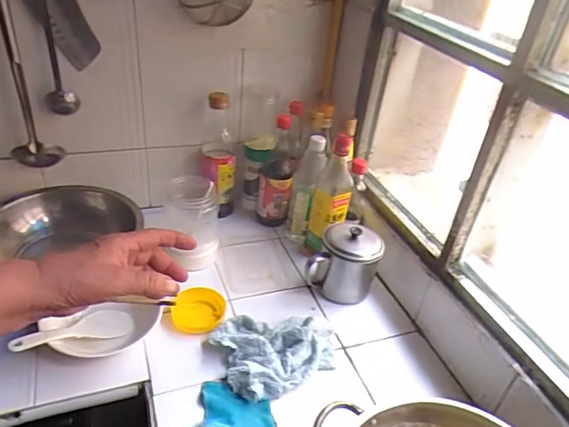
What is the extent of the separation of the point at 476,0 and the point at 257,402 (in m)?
0.753

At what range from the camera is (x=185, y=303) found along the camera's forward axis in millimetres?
751

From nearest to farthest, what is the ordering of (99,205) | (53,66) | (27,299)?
(27,299) → (53,66) → (99,205)

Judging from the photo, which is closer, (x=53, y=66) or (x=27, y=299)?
(x=27, y=299)

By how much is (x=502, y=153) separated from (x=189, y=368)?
52.6cm

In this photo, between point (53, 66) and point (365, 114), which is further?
point (365, 114)

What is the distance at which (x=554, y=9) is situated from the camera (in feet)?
1.582

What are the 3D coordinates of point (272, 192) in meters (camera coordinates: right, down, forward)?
(-0.022, -0.039, 0.875)

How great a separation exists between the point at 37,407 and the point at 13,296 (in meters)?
0.283

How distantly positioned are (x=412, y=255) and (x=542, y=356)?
24.3cm

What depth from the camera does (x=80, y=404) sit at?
621mm

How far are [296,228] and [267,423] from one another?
0.380 metres

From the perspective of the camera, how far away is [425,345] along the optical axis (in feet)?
2.495

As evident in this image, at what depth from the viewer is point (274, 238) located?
2.980 feet

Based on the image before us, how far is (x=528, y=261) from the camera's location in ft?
2.381

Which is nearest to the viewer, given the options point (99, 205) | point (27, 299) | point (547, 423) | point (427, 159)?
point (27, 299)

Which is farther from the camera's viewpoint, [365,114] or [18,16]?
[365,114]

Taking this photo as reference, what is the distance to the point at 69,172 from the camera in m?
0.776

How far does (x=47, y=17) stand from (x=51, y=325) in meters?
0.425

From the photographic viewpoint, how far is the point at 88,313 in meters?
0.689

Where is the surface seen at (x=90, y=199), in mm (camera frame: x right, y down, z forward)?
(-336, -24, 807)

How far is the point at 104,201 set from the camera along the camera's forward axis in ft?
2.665

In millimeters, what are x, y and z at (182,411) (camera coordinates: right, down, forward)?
(-137, 267, 623)
